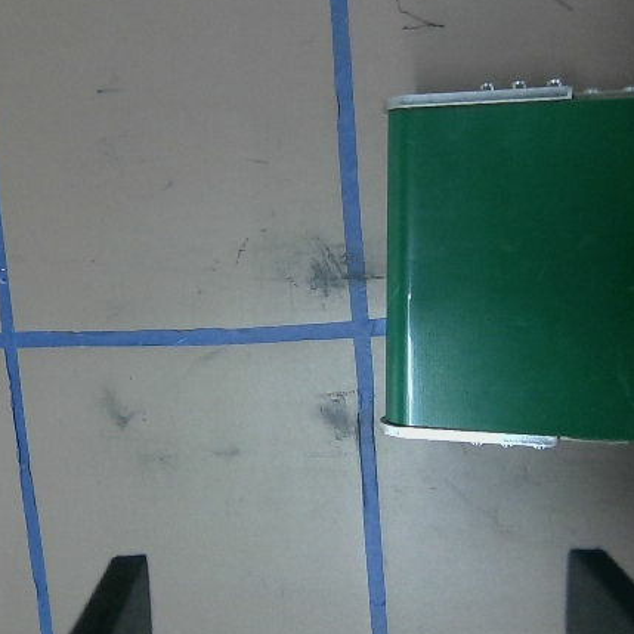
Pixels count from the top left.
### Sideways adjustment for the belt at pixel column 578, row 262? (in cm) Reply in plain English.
The lateral offset of the belt at pixel column 578, row 262 from the gripper fingertips is 11.1 cm to the right.

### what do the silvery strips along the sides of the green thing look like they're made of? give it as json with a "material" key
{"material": "metal"}

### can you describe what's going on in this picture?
a dull tan-grey surface is marked out with blue lines in a grid and has some dark scuffs on it. on the right there's a green conveyor-like belt with silvery edges, running out of frame. two dark gripper fingers poke in at the bottom corners.

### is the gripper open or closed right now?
open, fingers wide apart

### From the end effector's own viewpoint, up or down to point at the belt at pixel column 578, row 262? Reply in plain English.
For pointing at the belt at pixel column 578, row 262, the required shift in the wrist image is up.

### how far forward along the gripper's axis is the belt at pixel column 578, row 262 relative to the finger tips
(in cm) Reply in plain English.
The approach depth from the fingertips to the belt at pixel column 578, row 262 is about 15.0 cm.

